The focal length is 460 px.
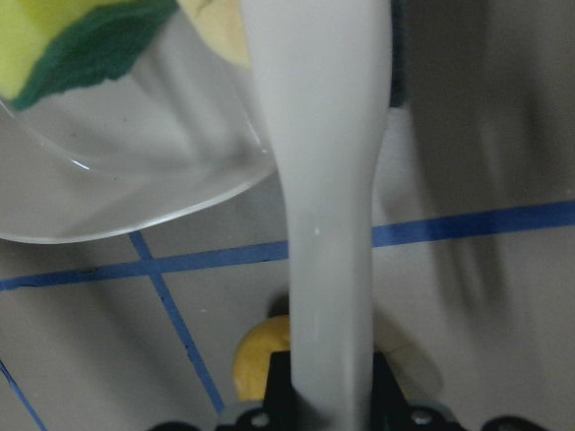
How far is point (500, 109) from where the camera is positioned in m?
0.15

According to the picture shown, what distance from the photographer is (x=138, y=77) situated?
203mm

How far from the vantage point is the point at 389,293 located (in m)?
0.20

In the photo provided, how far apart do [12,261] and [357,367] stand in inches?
11.44

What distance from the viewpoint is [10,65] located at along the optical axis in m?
0.17

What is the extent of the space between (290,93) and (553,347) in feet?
0.51

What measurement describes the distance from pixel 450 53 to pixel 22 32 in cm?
15.1

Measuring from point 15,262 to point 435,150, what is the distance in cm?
29.3

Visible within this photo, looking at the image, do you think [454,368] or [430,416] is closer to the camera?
[430,416]

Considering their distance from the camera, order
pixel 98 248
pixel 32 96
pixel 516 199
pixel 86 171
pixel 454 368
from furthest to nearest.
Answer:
1. pixel 98 248
2. pixel 86 171
3. pixel 454 368
4. pixel 32 96
5. pixel 516 199

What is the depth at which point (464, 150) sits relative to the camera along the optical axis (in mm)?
163

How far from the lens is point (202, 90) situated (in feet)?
0.63

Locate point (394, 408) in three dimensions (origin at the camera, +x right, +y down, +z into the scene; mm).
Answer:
(28, 51, 119)

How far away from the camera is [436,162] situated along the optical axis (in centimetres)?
16.9

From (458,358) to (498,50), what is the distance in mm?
132

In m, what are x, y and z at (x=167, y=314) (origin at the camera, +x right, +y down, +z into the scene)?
(-0.071, 0.059, 0.275)

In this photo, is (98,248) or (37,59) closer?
(37,59)

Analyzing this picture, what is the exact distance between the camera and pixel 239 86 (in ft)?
0.60

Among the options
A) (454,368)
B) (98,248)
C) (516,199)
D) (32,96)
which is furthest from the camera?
(98,248)

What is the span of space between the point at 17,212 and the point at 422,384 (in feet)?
0.68

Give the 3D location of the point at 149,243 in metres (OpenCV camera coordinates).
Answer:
(-0.076, 0.015, 0.253)

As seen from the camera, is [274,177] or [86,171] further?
[86,171]

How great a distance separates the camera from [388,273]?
19.9 centimetres
